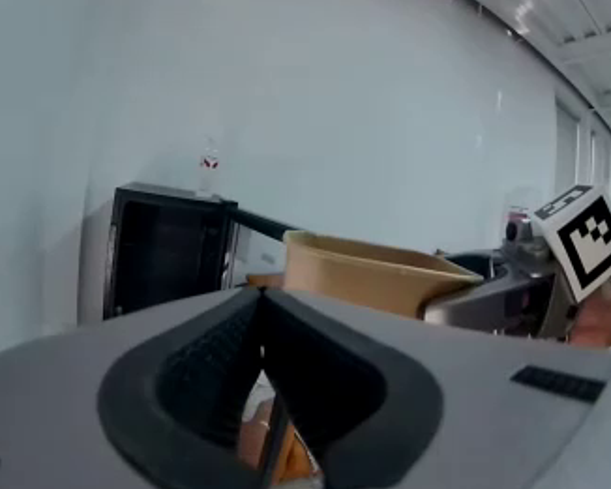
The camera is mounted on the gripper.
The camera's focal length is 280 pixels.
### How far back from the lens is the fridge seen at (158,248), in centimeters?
105.4 cm

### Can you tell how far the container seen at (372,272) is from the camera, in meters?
0.202 m

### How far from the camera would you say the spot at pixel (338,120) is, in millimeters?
1362 mm

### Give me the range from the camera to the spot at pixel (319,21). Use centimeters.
117.2 cm

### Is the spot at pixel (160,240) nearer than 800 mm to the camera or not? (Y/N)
N

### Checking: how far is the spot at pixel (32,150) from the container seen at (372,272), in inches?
41.7 in

